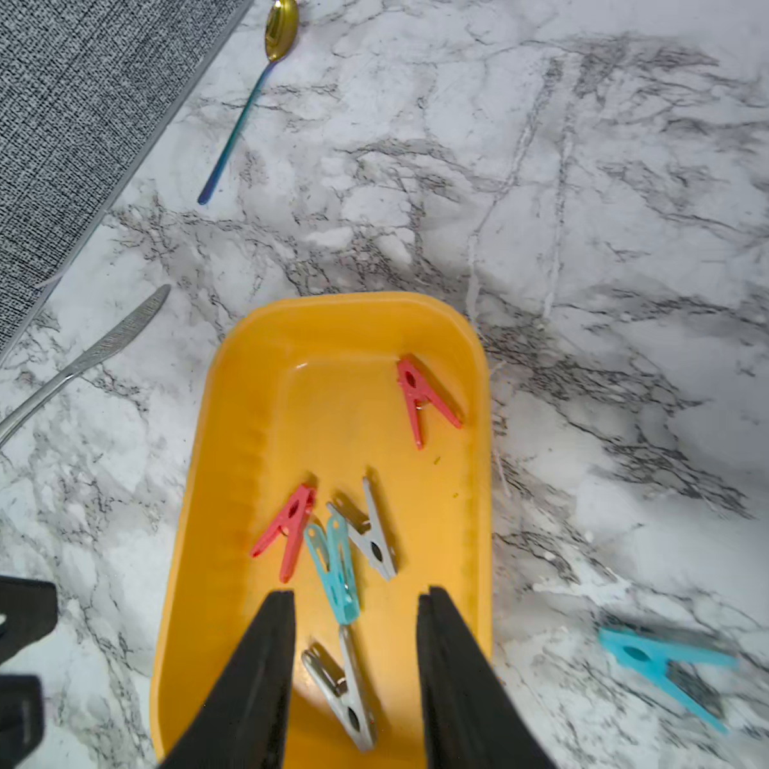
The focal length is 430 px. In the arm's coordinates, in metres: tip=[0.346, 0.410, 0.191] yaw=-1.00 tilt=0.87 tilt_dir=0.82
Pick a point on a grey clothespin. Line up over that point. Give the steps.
Grey clothespin: at (342, 687)
Where the gripper would land: (441, 579)
Gap right in the picture ≈ -0.058 m
Gap up in the picture ≈ -0.054 m
Picture right, in the arm's axes = (cos(yaw), sin(yaw)) = (cos(-1.00), sin(-1.00)) = (0.540, -0.841)
Picture up, in the arm's axes = (-sin(yaw), cos(yaw)) = (0.841, 0.540)
Move = gap right * picture right + gap up * picture up = -0.058 * (0.540, -0.841) + (-0.054) * (0.841, 0.540) = (-0.077, 0.020) m
Target = tip + move = (0.346, 0.410) + (-0.077, 0.020) = (0.269, 0.430) m
Distance to move = sqrt((-0.077)^2 + 0.020^2) = 0.080 m
Lined up to begin with (within 0.02 m)? 0.080 >= 0.02, so no
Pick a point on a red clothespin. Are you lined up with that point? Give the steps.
Red clothespin: at (287, 524)
Where the gripper would land: (441, 579)
Gap right in the picture ≈ -0.094 m
Gap up in the picture ≈ 0.028 m
Picture right, in the arm's axes = (cos(yaw), sin(yaw)) = (cos(-1.00), sin(-1.00)) = (0.540, -0.841)
Picture up, in the arm's axes = (-sin(yaw), cos(yaw)) = (0.841, 0.540)
Move = gap right * picture right + gap up * picture up = -0.094 * (0.540, -0.841) + 0.028 * (0.841, 0.540) = (-0.027, 0.094) m
Target = tip + move = (0.346, 0.410) + (-0.027, 0.094) = (0.319, 0.504) m
Distance to move = sqrt((-0.027)^2 + 0.094^2) = 0.098 m
Lined up (within 0.02 m)? 0.098 >= 0.02, so no
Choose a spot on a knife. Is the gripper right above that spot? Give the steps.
Knife: at (124, 332)
Where the gripper would land: (441, 579)
Gap right in the picture ≈ -0.264 m
Gap up in the picture ≈ 0.180 m
Picture right, in the arm's axes = (cos(yaw), sin(yaw)) = (cos(-1.00), sin(-1.00)) = (0.540, -0.841)
Picture up, in the arm's axes = (-sin(yaw), cos(yaw)) = (0.841, 0.540)
Move = gap right * picture right + gap up * picture up = -0.264 * (0.540, -0.841) + 0.180 * (0.841, 0.540) = (0.009, 0.319) m
Target = tip + move = (0.346, 0.410) + (0.009, 0.319) = (0.355, 0.729) m
Distance to move = sqrt(0.009^2 + 0.319^2) = 0.319 m
Lined up (within 0.02 m)? 0.319 >= 0.02, so no
